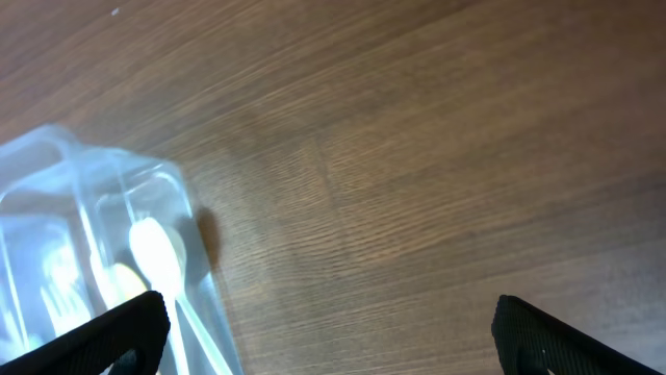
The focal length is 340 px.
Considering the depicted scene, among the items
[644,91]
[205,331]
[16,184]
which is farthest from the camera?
[16,184]

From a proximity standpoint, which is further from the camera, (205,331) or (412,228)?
(205,331)

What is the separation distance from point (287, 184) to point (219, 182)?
0.195 feet

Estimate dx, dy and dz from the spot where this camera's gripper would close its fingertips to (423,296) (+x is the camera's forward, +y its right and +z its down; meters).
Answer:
(0.135, 0.064, 0.040)

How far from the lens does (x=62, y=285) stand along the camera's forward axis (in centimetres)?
31.6

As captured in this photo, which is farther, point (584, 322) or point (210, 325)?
point (210, 325)

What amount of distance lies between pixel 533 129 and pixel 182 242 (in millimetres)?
264

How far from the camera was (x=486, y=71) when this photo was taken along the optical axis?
0.718 ft

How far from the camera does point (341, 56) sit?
0.804 feet

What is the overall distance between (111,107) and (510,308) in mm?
340

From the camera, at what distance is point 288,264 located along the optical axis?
0.256 meters

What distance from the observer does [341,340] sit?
24.5 cm

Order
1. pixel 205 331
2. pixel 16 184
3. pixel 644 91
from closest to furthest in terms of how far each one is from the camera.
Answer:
1. pixel 644 91
2. pixel 205 331
3. pixel 16 184

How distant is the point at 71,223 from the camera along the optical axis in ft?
1.020

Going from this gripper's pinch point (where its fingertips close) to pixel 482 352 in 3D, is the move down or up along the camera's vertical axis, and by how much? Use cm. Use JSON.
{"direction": "down", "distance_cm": 7.4}

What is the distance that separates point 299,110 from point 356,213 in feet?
0.286

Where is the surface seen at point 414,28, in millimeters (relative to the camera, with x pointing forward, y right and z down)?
(231, 58, -108)

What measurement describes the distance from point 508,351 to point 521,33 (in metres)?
0.203

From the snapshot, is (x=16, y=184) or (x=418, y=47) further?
(x=16, y=184)

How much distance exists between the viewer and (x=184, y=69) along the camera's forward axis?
0.281 meters

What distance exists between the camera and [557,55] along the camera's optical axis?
0.208 metres

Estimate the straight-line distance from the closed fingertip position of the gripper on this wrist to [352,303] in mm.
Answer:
157

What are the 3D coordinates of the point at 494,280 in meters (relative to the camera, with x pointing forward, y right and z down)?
(0.218, 0.107, 0.061)

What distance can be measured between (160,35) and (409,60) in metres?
0.212

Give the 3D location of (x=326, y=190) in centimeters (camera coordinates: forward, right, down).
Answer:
(24.8, -0.3, 0.3)

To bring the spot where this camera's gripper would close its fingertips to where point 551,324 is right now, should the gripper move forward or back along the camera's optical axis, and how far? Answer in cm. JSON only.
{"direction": "back", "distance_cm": 2.1}

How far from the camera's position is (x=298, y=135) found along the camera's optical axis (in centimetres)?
25.4
